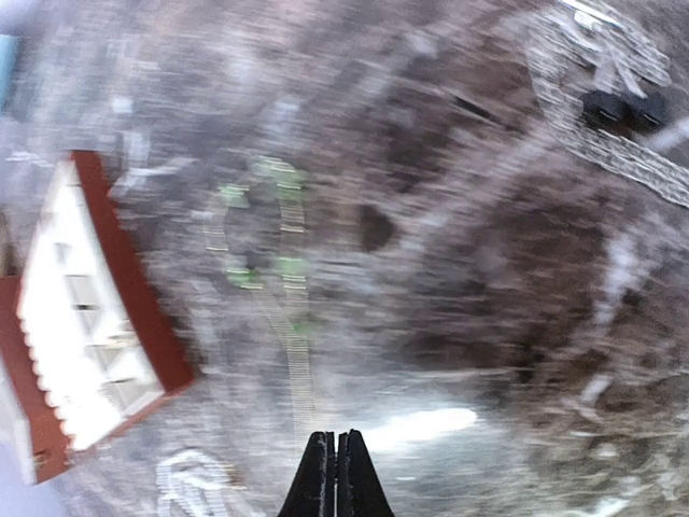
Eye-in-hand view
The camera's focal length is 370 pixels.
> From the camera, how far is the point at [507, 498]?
0.10 metres
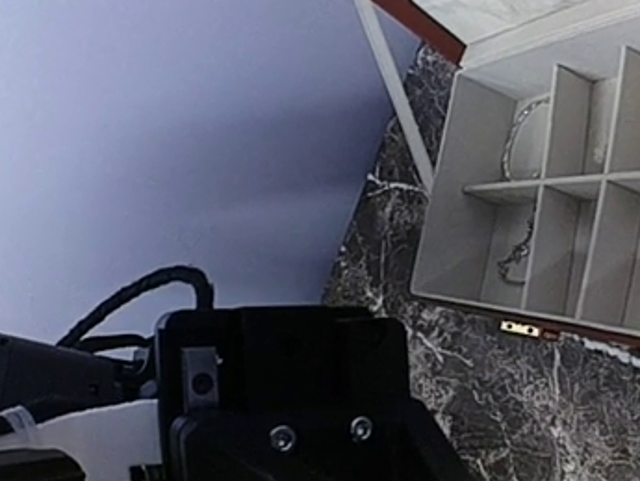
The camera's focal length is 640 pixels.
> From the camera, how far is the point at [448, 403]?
0.46 metres
